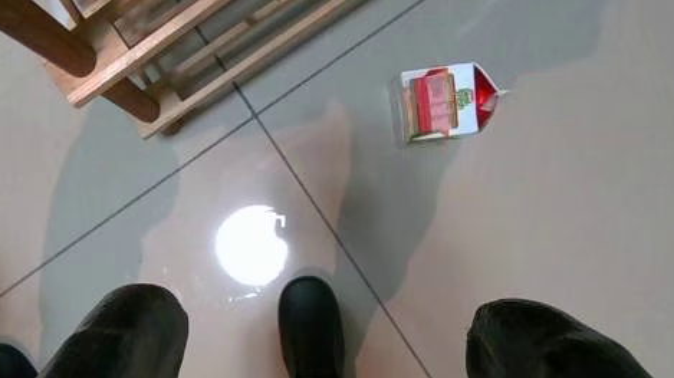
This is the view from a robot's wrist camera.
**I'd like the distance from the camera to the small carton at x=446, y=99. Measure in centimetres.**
Approx. 56.9 centimetres

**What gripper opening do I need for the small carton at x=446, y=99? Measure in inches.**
Approx. 2.7 inches

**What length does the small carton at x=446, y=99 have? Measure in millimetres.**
Approx. 106 millimetres

